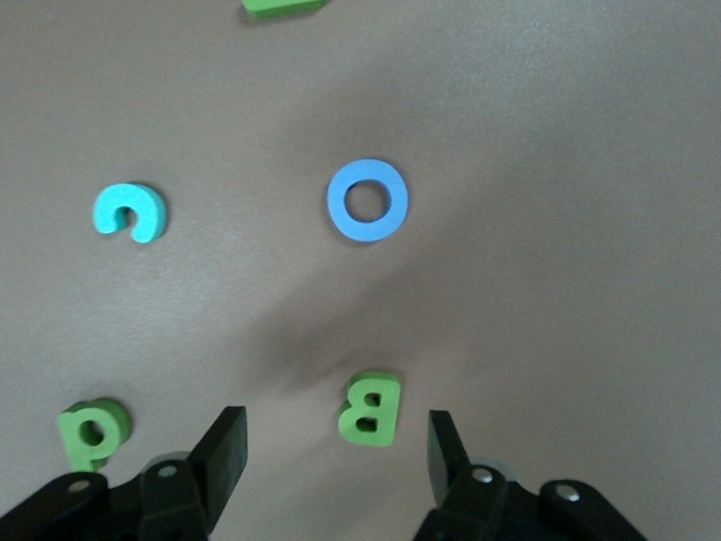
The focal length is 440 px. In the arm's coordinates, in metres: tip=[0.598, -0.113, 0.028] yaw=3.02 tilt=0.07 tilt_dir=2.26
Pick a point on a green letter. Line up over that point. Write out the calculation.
Green letter: pixel (366, 422)
Spot straight below the gripper: (337, 407)
Offset right in the image ≈ 0.013 m
Offset up in the image ≈ -0.008 m
Image right, in the arm's axes = (cos(yaw), sin(yaw)) = (cos(3.02), sin(3.02)) = (-0.993, 0.121)
Image up, in the arm's axes = (-sin(yaw), cos(yaw)) = (-0.121, -0.993)
Move = offset right * image right + offset up * image up = 0.013 * (-0.993, 0.121) + (-0.008) * (-0.121, -0.993) = (-0.012, 0.010) m
New position = tip + move = (0.598, -0.113) + (-0.012, 0.010) = (0.586, -0.103) m
Distance to move = sqrt((-0.012)^2 + 0.010^2) = 0.016 m
Lined up before the move (within 0.02 m)? 0.016 < 0.02, so yes
